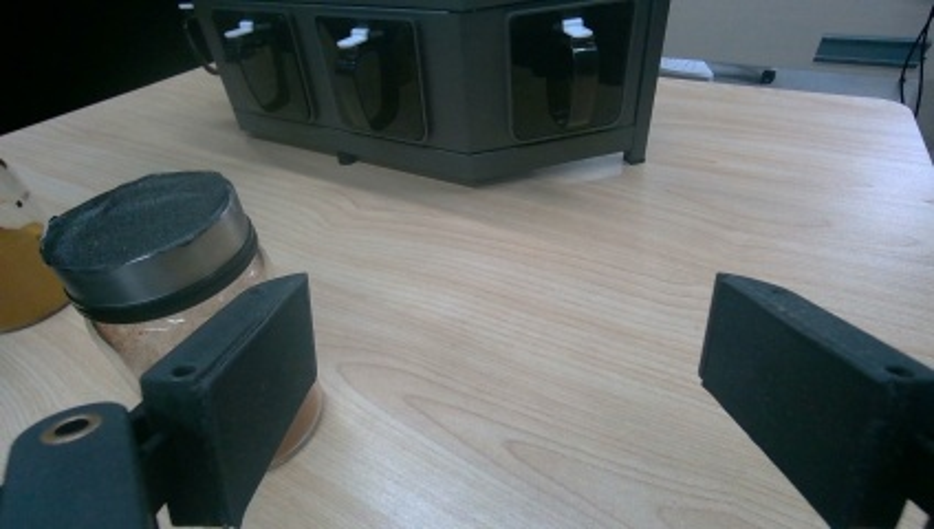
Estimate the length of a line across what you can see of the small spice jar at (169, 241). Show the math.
True size: about 5.2 cm
Edge pixels: (84, 312), (232, 190)
Apparent size = sqrt((232 - 84)^2 + (312 - 190)^2) = 192 px
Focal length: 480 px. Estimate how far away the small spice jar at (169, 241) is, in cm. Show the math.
Distance = focal length * true size / apparent size = 480 * 5.2 / 192 = 13.0 cm
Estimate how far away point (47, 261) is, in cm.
12.5
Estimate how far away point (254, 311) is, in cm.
8.0
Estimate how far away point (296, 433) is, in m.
0.18
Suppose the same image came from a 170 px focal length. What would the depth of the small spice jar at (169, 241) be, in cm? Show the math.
Distance = focal length * true size / apparent size = 170 * 5.2 / 192 = 4.6 cm
